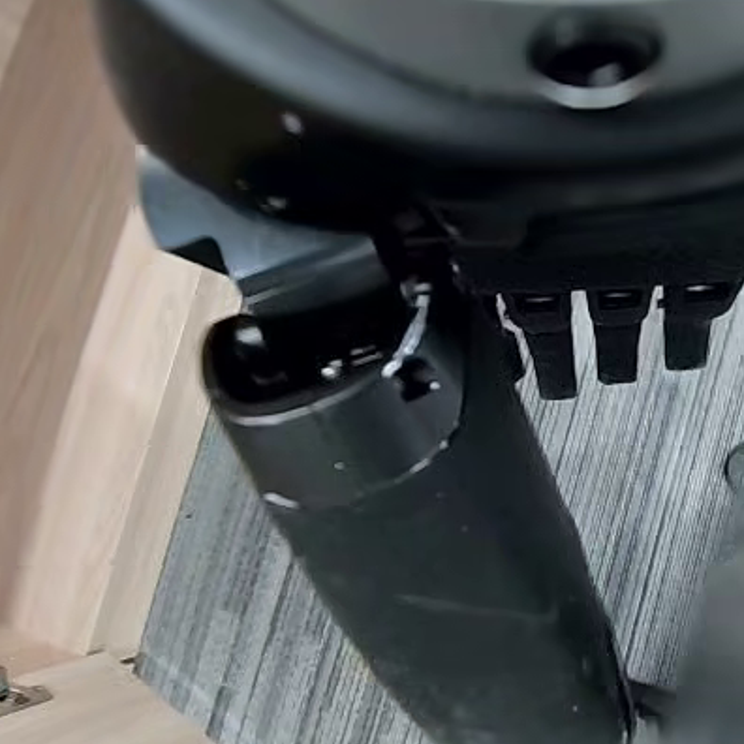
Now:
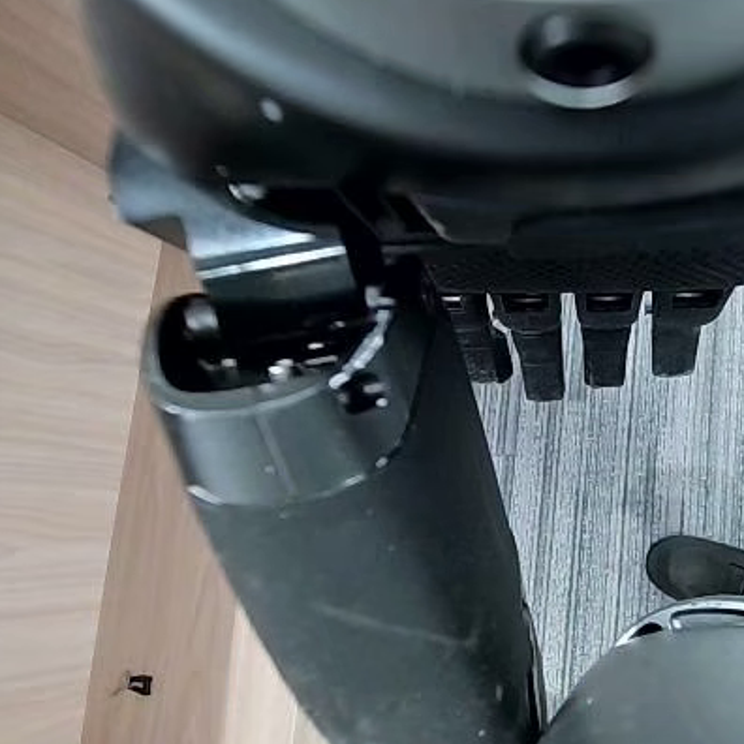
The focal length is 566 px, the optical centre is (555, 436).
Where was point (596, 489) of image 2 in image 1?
hidden
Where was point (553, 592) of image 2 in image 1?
hidden
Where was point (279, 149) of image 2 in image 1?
on the gripper
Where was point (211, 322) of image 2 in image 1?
on the gripper
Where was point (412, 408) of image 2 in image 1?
on the gripper
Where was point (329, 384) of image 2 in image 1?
moved
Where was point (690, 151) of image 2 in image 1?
on the gripper
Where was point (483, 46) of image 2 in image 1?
on the gripper
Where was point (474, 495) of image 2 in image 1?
on the gripper
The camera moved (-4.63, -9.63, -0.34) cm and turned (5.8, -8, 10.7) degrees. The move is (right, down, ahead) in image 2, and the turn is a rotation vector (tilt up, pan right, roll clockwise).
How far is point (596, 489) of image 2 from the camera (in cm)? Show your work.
Same point in image 1: hidden, so can't triangulate
Estimated depth ≈ 61.6 cm
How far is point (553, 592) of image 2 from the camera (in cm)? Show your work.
Same point in image 1: hidden, so can't triangulate
Estimated depth ≈ 61.5 cm
